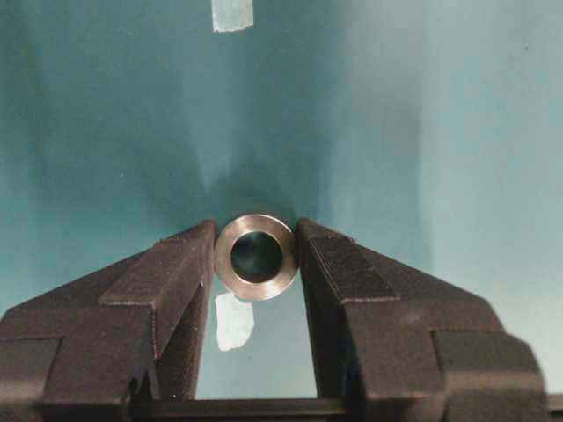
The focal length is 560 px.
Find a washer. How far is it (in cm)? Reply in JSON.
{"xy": [256, 258], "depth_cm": 16.7}
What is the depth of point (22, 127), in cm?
14.4
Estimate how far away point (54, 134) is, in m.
0.145
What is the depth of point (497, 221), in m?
0.152
